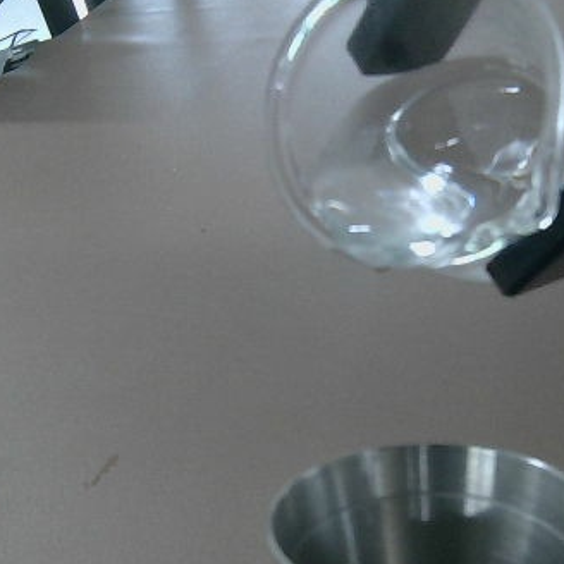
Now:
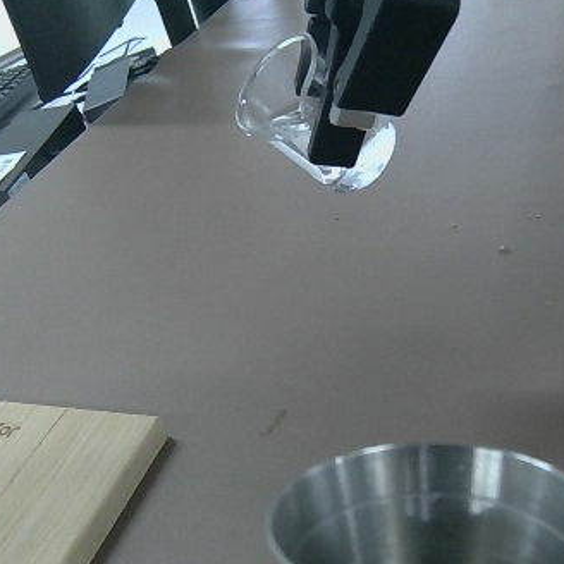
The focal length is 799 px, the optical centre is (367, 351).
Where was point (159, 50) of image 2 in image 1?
[39, 41]
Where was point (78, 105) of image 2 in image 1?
out of view
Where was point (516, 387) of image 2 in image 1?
[382, 427]
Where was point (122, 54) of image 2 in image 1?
[9, 46]
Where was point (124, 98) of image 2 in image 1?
out of view
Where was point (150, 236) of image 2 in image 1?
out of view
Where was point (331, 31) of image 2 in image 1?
moved
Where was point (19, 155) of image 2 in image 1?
out of view
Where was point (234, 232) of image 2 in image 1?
[89, 244]
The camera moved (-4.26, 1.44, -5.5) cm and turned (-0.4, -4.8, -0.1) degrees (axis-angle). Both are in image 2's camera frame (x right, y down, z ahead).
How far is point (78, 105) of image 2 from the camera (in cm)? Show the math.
In image 1: out of view, so can't triangulate
Depth by eye ≈ 108.5 cm
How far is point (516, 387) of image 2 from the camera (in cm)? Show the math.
In image 1: (382, 427)
Lens distortion: small
Corrected for the turn = (382, 427) rotated by (0.4, 4.8, 0.1) degrees = (449, 422)
Parallax in x = 449 − 516 = -67 px
Pixels from centre = 449 − 367 = 82 px
Depth = (focal length × move right − pixels from centre × move ahead) ÷ parallax = (799 × (-4.26) − 82 × (-5.5)) ÷ (-67) = (-3403.74 − (-451)) ÷ (-67) = -2952.74 ÷ (-67) = 44.1 cm
